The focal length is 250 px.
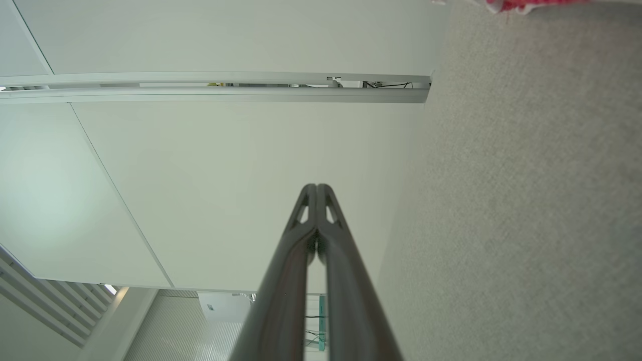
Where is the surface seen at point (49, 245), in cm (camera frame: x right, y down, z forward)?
(-121.6, 31.0, 103.0)

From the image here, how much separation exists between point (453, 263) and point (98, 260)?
145.4 centimetres

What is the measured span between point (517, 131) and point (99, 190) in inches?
45.21

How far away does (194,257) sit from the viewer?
1.052 m

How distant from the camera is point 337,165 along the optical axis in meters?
0.768

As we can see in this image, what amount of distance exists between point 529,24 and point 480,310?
0.710 feet

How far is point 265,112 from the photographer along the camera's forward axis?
26.52 inches

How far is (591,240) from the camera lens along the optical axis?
4.53 inches

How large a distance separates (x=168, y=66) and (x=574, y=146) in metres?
0.766

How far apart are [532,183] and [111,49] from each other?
85.9 centimetres

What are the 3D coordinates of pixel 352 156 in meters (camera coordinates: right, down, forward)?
(0.097, -0.063, 0.749)

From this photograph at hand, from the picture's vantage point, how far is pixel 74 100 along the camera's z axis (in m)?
0.656

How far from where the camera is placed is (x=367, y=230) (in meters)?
0.944

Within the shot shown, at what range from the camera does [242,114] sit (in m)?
0.681

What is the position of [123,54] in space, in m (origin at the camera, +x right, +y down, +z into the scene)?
(-0.498, -0.310, 0.600)

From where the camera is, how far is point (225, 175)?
2.632 ft

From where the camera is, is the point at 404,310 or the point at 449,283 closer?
the point at 449,283

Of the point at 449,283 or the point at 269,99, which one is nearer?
the point at 449,283

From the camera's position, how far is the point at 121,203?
34.55 inches

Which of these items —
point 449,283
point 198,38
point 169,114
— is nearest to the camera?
point 449,283

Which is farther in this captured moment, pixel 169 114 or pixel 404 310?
pixel 169 114

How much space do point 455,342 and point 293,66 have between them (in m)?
0.610

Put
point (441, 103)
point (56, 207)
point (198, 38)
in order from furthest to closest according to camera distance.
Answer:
point (56, 207), point (198, 38), point (441, 103)
